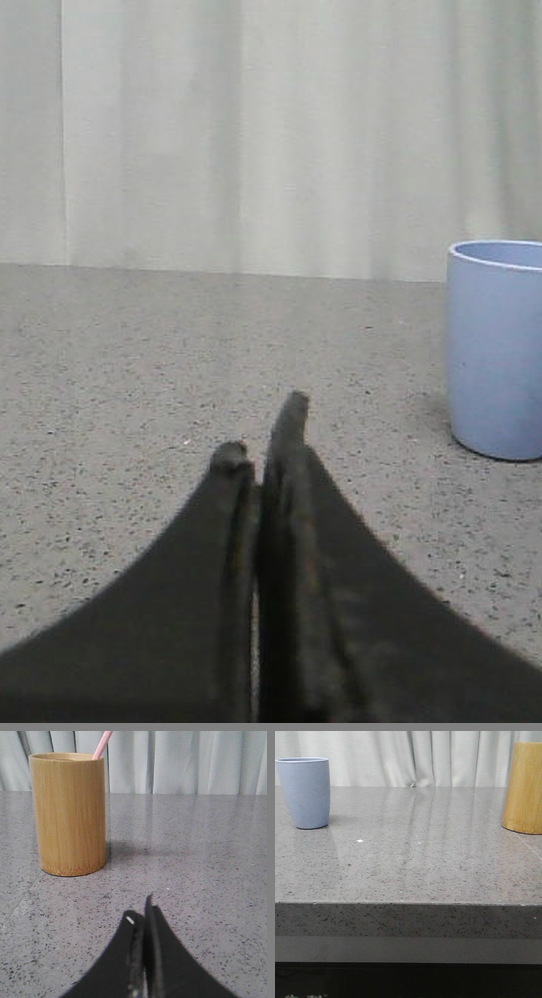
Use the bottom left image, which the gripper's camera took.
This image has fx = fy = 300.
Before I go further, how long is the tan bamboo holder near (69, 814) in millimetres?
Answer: The estimate for the length of the tan bamboo holder near (69, 814) is 150 millimetres.
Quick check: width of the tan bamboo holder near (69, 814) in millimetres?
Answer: A gripper closing on the tan bamboo holder near (69, 814) needs an opening of about 77 millimetres.
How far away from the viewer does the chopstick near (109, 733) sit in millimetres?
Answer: From the look of it, the chopstick near (109, 733) is 321 millimetres from the camera.
